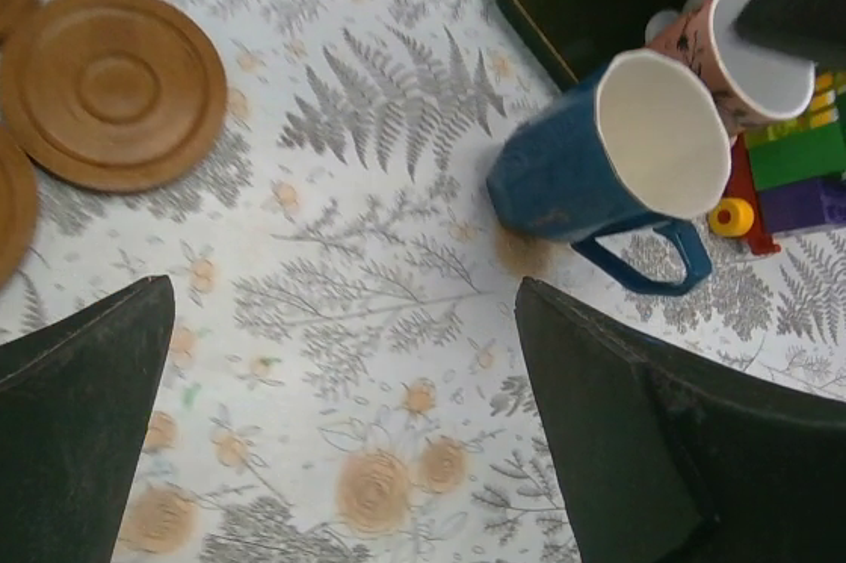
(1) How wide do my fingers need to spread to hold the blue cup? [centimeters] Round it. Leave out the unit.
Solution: 9
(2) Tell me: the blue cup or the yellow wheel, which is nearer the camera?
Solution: blue cup
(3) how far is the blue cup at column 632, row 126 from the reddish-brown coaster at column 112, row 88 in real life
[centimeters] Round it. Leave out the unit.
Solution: 26
